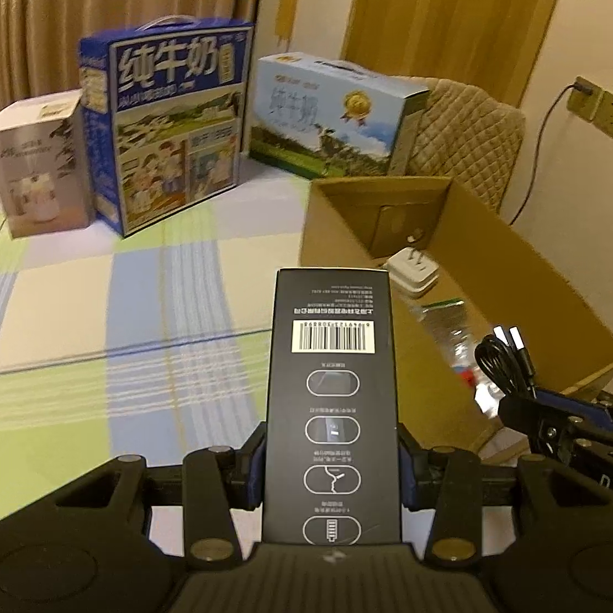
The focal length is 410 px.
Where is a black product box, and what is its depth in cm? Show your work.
Pixel: (331, 456)
Endpoints: (268, 406), (396, 406)
Size in pixels = 396 − 268 = 128 px
Real size ≈ 4.0 cm
Depth = focal length × real size / size in pixels = 410 × 4.0 / 128 = 12.8 cm
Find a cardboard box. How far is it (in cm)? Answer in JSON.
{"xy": [499, 281], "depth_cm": 49.1}
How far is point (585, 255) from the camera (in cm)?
80.2
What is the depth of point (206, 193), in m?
0.594
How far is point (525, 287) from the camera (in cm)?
45.2
